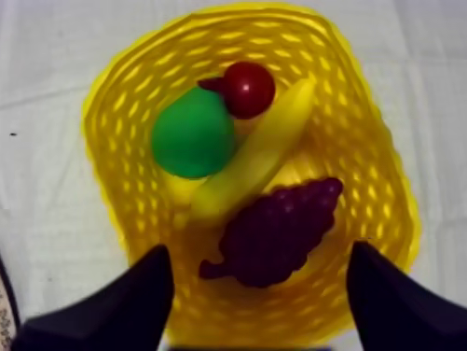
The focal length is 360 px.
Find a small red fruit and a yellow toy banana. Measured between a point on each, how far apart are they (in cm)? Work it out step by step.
Small red fruit: at (249, 88), depth ~ 27.8 cm
Yellow toy banana: at (254, 159), depth ~ 28.3 cm
Difference across the image ~ 5.6 cm
Depth difference = 28.3 - 27.8 = 0.5 cm
Straight-line distance = sqrt(difference across the image**2 + depth difference**2) = sqrt(5.6**2 + 0.5**2) = 5.6 cm
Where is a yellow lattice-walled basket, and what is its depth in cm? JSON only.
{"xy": [375, 140], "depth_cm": 24.1}
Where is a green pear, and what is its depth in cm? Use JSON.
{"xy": [193, 132], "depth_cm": 25.6}
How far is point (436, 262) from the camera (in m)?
0.327
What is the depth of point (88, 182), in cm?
30.1
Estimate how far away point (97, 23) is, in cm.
31.3
